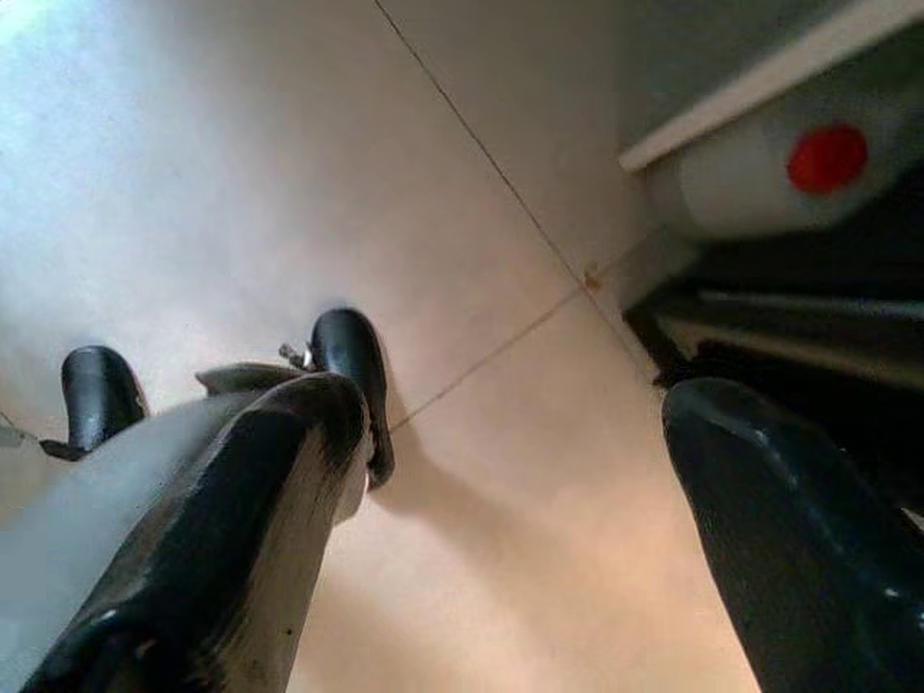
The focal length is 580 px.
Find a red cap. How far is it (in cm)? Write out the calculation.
Position in the image: (827, 159)
Edges: (814, 132), (840, 189)
Apparent size = √((840 - 814)² + (189 - 132)²) = 63 px
Actual size ≈ 4.4 cm
Depth = focal length × actual size / apparent size = 580 × 4.4 / 63 = 40.5 cm
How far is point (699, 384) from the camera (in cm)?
9.2
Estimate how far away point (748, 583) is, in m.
0.076
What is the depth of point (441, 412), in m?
0.642
